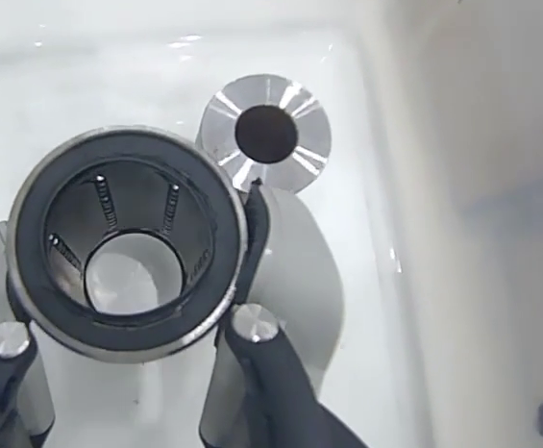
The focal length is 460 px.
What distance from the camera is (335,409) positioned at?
177 mm

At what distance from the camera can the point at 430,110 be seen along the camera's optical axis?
183mm

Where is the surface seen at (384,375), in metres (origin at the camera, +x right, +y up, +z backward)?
(0.040, -0.056, -0.184)

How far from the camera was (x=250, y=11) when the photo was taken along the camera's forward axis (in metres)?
0.19

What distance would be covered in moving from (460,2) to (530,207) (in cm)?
6.8

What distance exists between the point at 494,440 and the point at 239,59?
163mm

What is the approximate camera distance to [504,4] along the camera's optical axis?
0.14 m

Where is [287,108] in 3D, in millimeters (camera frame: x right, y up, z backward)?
(3, 33, -139)

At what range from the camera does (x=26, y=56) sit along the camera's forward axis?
0.17m

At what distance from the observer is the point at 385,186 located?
0.20 meters

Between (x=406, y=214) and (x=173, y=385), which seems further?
(x=406, y=214)

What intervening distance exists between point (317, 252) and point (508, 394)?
0.283ft

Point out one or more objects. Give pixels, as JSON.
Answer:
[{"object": "black-rimmed cylindrical bearing", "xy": [127, 254]}]

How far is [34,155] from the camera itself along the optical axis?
16.6cm

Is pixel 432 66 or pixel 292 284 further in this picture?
pixel 432 66

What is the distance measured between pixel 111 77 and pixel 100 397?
12.6cm

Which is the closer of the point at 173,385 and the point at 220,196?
the point at 220,196

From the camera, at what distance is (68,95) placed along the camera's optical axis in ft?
0.57
